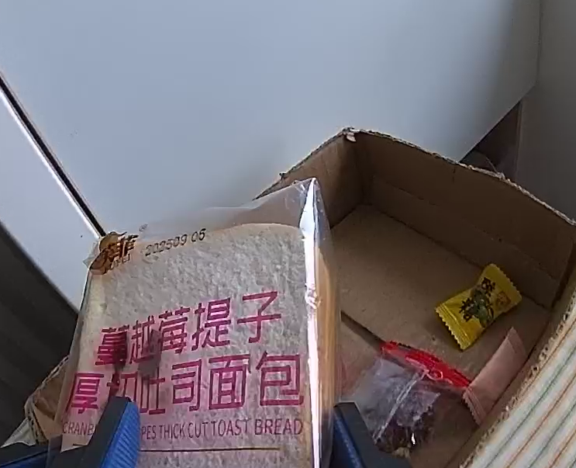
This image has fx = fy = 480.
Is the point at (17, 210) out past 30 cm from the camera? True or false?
false

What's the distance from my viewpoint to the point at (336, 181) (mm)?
302

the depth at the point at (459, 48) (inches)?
17.3

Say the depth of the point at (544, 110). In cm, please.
64.0

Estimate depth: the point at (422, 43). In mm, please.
396

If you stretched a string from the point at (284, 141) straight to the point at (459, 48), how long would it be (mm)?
242

